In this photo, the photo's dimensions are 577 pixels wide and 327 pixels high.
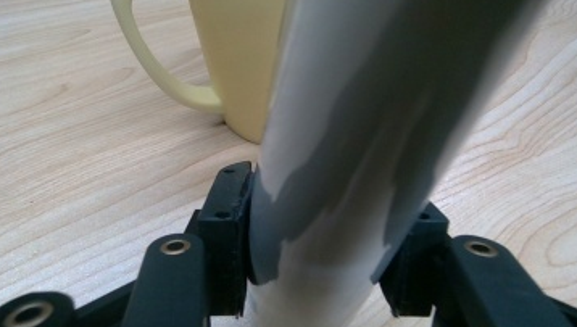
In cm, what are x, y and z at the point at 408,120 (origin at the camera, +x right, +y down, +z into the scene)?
(1.7, -0.6, 4.9)

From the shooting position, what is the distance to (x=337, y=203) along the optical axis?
61 millimetres

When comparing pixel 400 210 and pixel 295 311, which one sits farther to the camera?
pixel 295 311

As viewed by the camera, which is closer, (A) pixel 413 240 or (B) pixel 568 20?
(A) pixel 413 240

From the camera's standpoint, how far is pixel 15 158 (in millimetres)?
177

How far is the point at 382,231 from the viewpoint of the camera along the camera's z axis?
0.07 meters

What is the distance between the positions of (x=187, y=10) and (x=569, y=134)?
27.9 cm

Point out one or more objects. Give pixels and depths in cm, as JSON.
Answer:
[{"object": "mug", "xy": [242, 50], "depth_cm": 14.4}, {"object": "tube", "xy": [366, 129], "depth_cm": 5.1}]

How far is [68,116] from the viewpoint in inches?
7.82

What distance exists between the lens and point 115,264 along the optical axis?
14.6 centimetres

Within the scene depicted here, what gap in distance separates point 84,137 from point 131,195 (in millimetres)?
52

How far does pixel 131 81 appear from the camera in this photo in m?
0.22

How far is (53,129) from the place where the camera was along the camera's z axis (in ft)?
0.63

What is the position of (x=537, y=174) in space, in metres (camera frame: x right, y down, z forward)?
(0.133, 0.006, 0.192)

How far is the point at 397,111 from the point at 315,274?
4.1cm

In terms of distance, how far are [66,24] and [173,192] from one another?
188 mm

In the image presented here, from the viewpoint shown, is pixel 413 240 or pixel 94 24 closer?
pixel 413 240

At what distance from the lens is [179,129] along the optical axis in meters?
0.20
